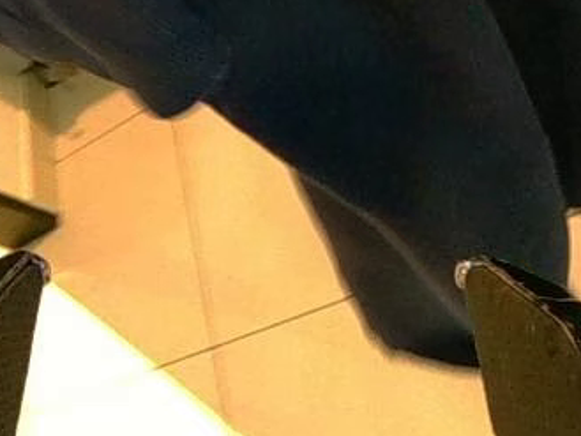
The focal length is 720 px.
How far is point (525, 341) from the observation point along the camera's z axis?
0.100 metres

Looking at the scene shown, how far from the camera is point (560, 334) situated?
3.60 inches

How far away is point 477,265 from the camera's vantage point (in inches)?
4.52

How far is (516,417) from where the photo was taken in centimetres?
10.1

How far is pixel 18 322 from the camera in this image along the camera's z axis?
0.096 meters

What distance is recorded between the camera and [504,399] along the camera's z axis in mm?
105
